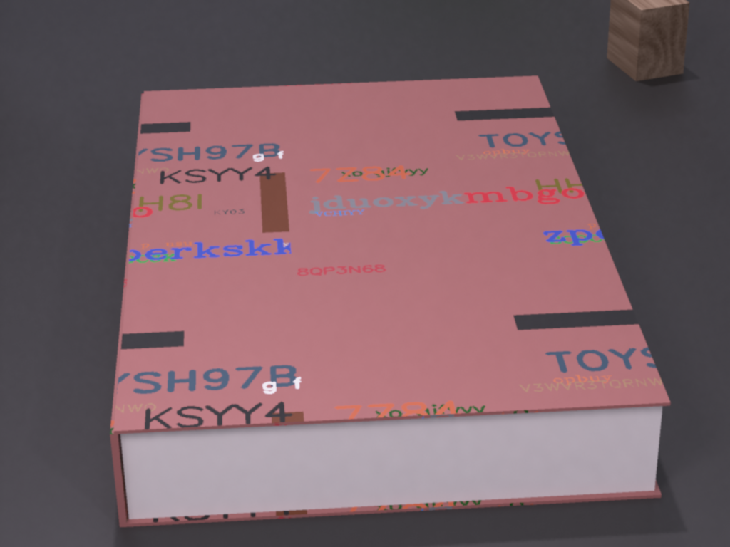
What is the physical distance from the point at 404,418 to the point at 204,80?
30.6cm

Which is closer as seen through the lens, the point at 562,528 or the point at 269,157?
the point at 562,528

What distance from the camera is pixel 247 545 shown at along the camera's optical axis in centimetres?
45.4

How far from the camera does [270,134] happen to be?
1.963ft

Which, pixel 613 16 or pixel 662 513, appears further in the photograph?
pixel 613 16

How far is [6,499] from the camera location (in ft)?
1.55

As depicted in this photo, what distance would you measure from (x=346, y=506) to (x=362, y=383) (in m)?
0.03

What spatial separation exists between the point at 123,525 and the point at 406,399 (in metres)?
0.08

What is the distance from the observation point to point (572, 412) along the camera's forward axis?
45.5cm

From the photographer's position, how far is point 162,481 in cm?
45.6

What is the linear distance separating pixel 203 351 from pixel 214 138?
138mm

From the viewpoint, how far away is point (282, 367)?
0.47m

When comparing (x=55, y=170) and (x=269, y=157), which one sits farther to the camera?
(x=55, y=170)

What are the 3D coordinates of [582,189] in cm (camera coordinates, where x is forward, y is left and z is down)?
(56.1, -7.2, -2.8)

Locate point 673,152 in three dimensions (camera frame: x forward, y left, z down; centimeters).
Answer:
(65.5, -11.9, -4.7)

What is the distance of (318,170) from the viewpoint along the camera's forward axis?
57.4cm

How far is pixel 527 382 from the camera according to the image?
462 mm
